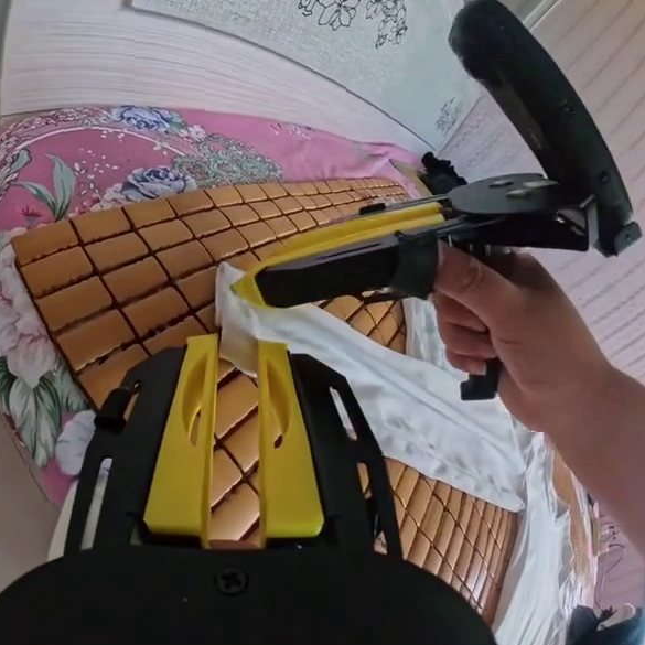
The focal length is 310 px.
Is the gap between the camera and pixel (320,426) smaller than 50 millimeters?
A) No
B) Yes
A)
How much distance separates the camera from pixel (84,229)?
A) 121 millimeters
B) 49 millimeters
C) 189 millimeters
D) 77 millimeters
C)
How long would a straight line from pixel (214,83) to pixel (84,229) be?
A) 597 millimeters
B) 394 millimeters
B)
